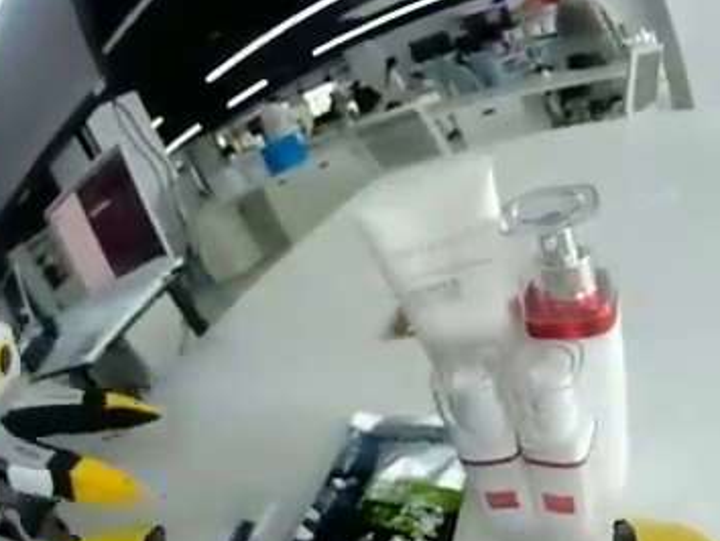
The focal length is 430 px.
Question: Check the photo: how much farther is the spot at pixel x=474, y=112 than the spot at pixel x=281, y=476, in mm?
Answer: 2007 mm

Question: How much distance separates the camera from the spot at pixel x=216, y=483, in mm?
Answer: 353 mm

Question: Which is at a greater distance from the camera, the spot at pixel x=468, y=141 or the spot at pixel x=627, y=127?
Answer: The spot at pixel x=468, y=141

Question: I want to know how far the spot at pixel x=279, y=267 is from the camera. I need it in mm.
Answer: 906 mm

